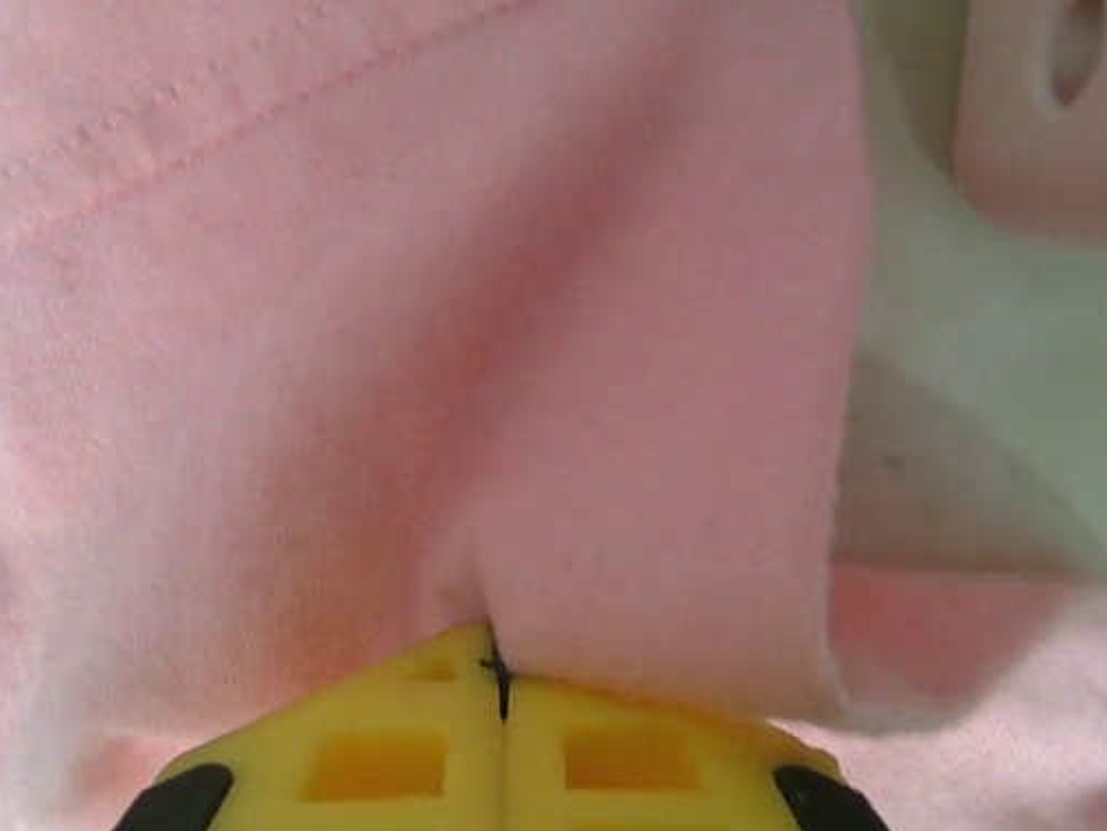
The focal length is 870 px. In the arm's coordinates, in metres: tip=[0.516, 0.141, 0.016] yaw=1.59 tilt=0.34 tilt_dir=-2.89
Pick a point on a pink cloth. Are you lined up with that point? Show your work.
Pink cloth: pixel (334, 266)
Going straight down, the gripper lands at: (509, 661)
Offset right in the image ≈ -0.017 m
Offset up in the image ≈ 0.043 m
Image right, in the arm's axes = (cos(yaw), sin(yaw)) = (cos(1.59), sin(1.59)) = (-0.019, 1.000)
Image up, in the arm's axes = (-sin(yaw), cos(yaw)) = (-1.000, -0.019)
Move = offset right · image right + offset up · image up = -0.017 · (-0.019, 1.000) + 0.043 · (-1.000, -0.019) = (-0.043, -0.018) m
Target = tip + move = (0.516, 0.141) + (-0.043, -0.018) = (0.473, 0.123) m
Distance to move = √((-0.043)² + (-0.018)²) = 0.047 m
Lined up (within 0.02 m)? 0.047 ≥ 0.02, so no
